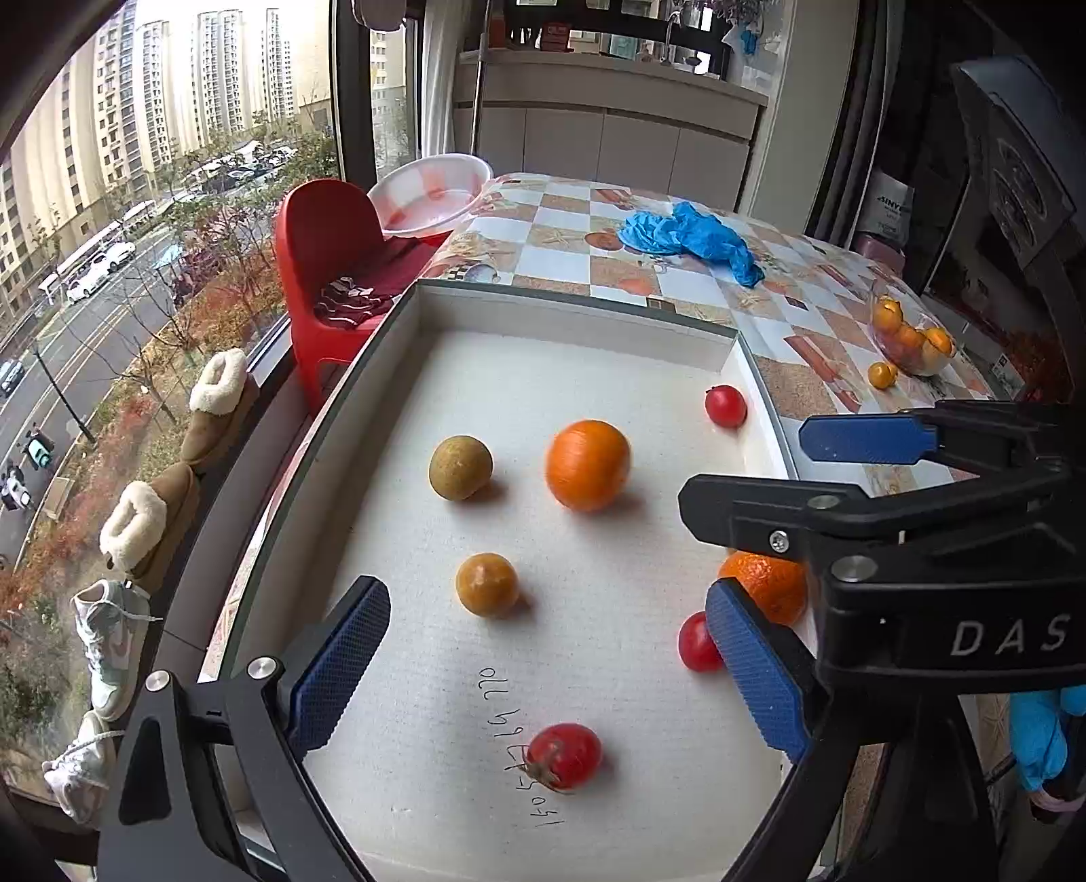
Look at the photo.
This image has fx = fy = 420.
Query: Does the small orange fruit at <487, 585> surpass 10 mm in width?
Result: Yep.
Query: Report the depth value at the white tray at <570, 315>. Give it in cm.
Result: Approximately 24.2 cm.
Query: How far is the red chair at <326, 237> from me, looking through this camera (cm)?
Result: Approximately 69.1 cm.
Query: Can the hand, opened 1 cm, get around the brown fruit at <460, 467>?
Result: Nope.
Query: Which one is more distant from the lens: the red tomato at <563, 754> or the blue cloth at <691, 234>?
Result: The blue cloth.
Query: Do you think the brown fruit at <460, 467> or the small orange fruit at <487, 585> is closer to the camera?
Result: The small orange fruit.
